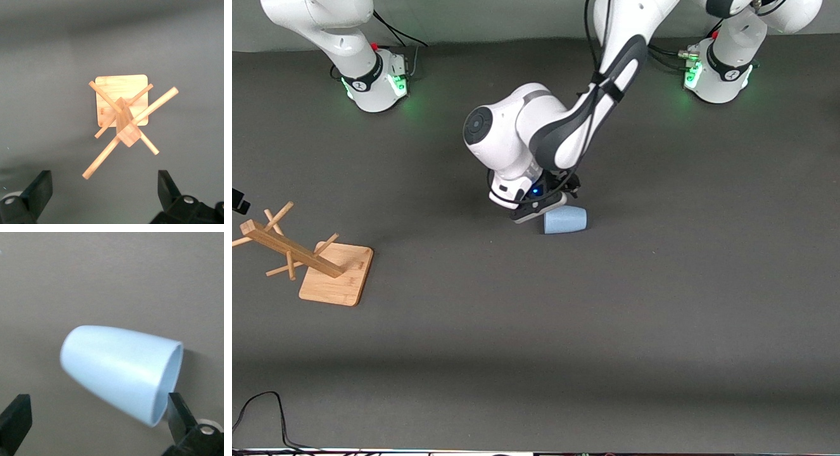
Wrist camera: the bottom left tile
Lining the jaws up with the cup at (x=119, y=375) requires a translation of 1.4 centimeters right and 1.5 centimeters up.
